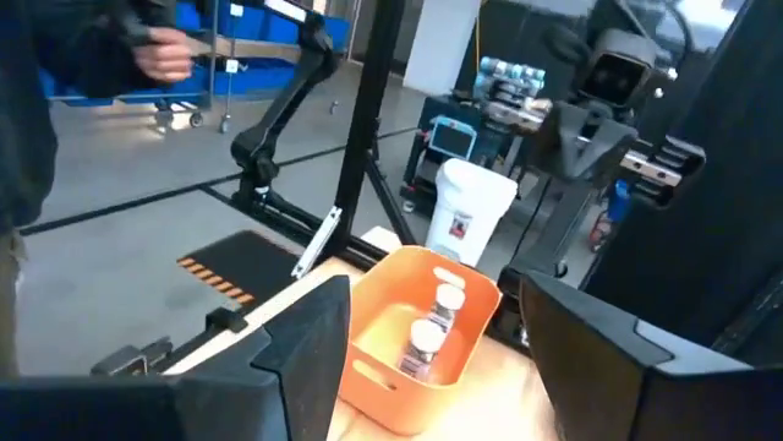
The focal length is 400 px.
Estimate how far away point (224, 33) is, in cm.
340.3
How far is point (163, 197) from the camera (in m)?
2.408
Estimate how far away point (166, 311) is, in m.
1.668
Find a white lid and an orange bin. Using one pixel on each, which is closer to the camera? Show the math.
White lid: at (428, 336), depth ~ 51.1 cm
Orange bin: at (404, 402), depth ~ 45.5 cm
Comparison: 45.5 < 51.1
Closer to the camera: orange bin
